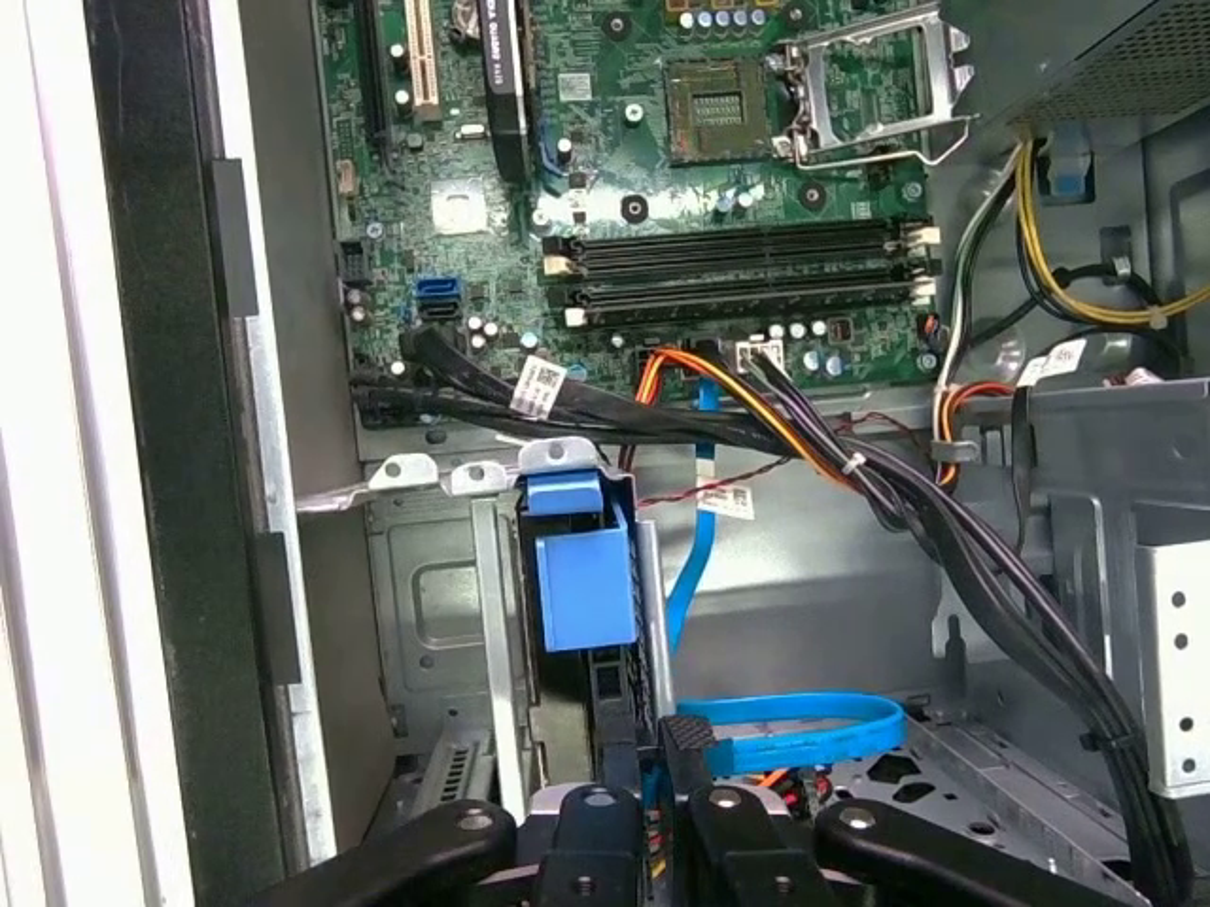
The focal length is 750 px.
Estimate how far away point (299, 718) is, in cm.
15.6
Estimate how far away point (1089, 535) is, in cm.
24.1
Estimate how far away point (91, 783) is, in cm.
14.4
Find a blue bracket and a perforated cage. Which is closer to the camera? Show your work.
Blue bracket: pixel (587, 571), depth ≈ 17.0 cm
Perforated cage: pixel (1148, 70), depth ≈ 25.2 cm
Comparison: 17.0 < 25.2
Closer to the camera: blue bracket
